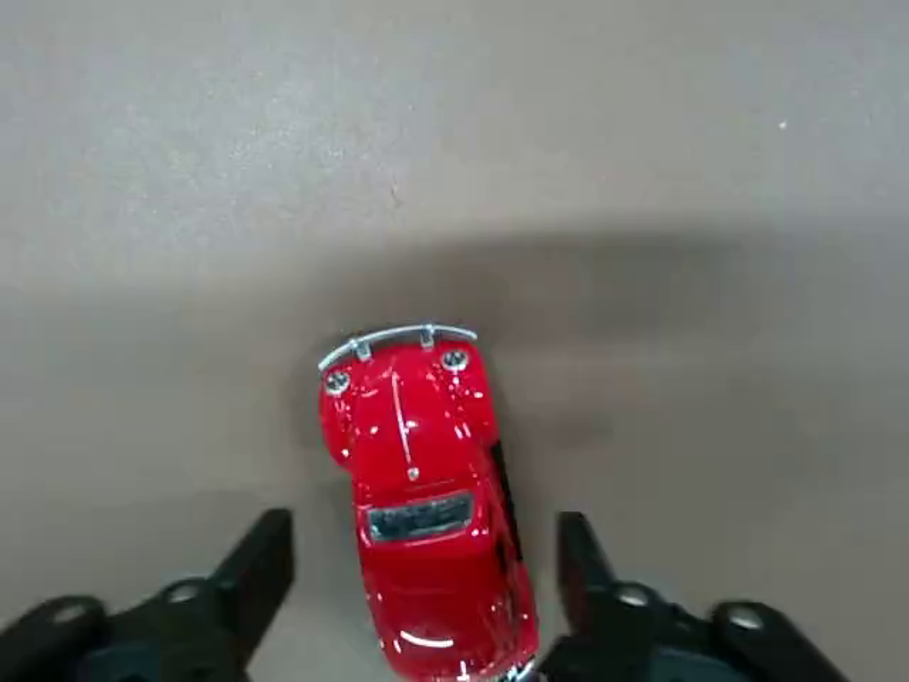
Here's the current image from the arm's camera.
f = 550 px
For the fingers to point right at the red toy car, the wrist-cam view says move up.
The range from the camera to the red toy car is 131 mm.
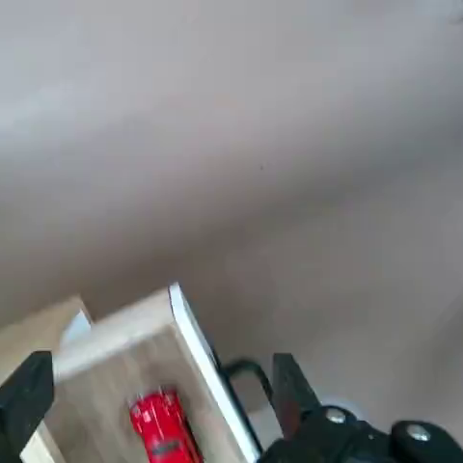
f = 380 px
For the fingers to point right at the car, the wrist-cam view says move down.
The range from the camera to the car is 316 mm.
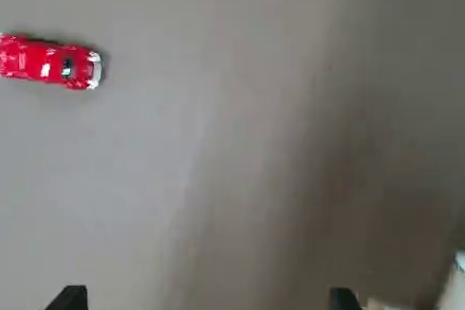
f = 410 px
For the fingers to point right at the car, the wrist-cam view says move up.
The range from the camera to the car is 400 mm.
